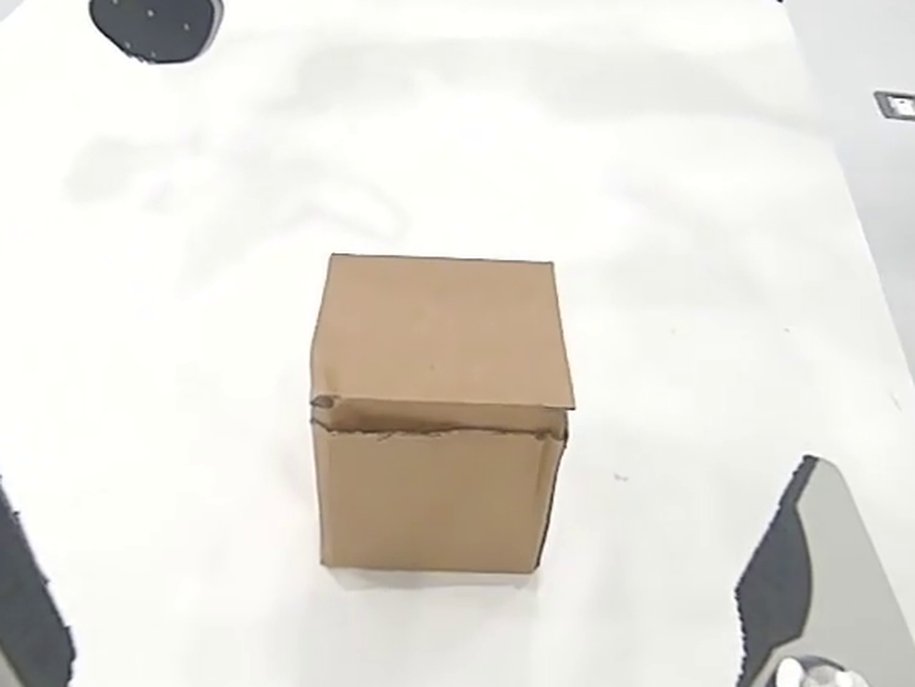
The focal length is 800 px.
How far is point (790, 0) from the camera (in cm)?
226.6
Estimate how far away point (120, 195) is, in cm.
45.5
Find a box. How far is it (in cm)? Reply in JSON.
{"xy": [442, 379], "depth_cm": 23.9}
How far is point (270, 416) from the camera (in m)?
0.345
